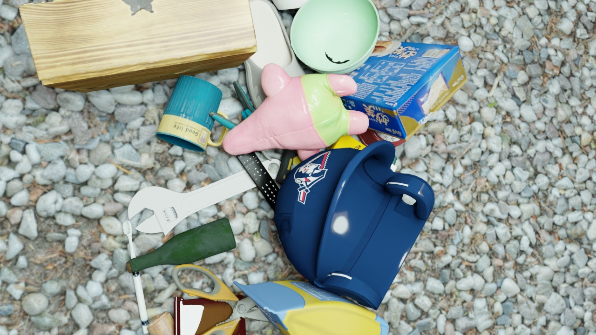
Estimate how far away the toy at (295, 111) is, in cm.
68.5
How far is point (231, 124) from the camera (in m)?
0.724
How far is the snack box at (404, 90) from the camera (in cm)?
72.5
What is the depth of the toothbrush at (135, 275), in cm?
70.0
